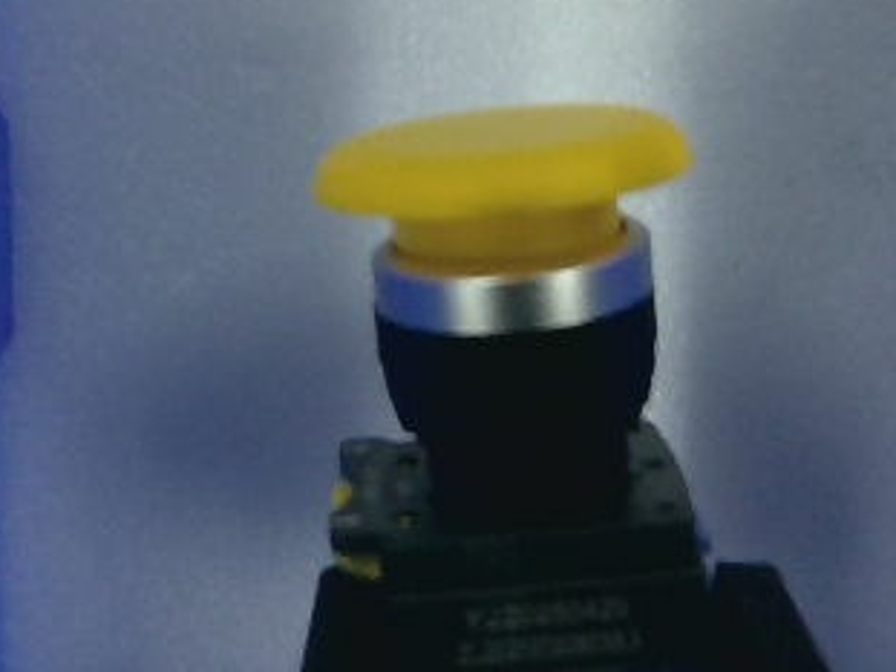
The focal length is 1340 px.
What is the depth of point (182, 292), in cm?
19.0
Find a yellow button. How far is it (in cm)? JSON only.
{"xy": [511, 186], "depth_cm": 13.1}
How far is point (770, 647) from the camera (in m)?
0.134
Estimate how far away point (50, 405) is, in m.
0.191
